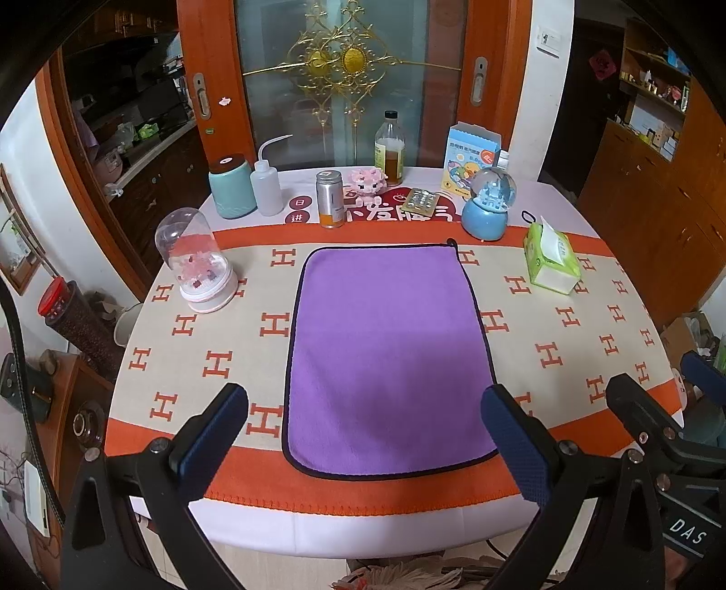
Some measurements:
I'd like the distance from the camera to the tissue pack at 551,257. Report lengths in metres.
Depth: 0.430 m.

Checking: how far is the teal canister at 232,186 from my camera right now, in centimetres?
Roughly 53.2 cm from the viewpoint.

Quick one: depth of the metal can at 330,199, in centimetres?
The metal can at 330,199 sits about 50.6 cm away.

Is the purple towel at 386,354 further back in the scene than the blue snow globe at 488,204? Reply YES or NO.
NO

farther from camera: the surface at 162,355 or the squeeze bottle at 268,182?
the squeeze bottle at 268,182

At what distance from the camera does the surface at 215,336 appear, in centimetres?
Approximately 40.3 cm.

